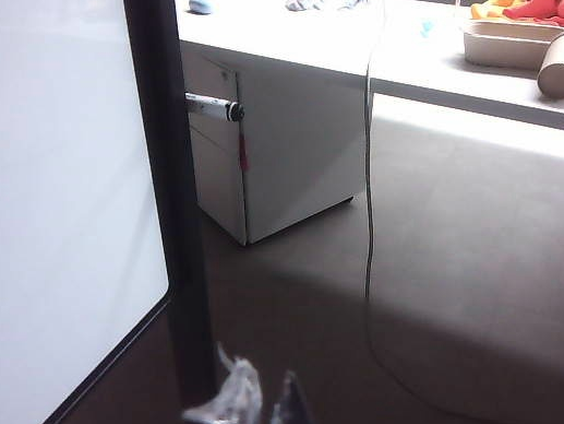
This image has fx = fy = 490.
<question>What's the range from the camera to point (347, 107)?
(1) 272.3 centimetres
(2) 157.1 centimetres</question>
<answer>2</answer>
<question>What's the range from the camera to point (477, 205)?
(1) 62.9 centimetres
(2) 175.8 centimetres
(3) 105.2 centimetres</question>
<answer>2</answer>
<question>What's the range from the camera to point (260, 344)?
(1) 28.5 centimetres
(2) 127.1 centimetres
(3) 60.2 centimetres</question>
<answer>2</answer>
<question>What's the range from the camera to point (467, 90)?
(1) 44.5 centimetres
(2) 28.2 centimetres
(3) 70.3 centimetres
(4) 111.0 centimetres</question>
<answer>3</answer>
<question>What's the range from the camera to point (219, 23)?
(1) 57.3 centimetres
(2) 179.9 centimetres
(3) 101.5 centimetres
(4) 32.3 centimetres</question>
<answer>3</answer>
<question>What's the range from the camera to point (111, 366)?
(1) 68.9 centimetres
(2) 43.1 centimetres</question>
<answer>2</answer>
